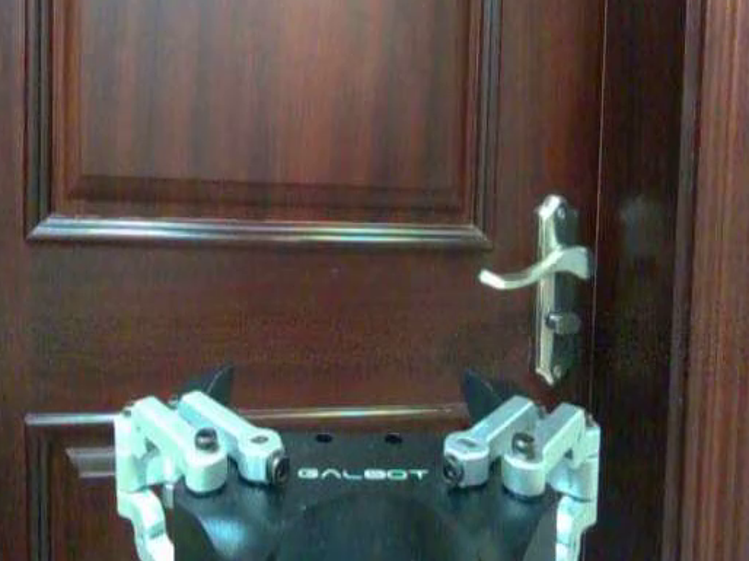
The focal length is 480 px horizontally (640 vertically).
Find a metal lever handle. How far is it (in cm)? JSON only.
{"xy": [571, 260], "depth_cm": 45.8}
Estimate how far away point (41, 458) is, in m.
0.450
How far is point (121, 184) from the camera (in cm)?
45.2
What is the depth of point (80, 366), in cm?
45.2
